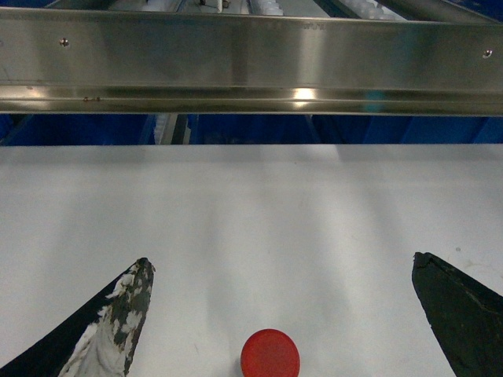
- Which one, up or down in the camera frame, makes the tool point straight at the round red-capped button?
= down
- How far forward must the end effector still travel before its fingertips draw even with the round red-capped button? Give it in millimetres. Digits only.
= 45
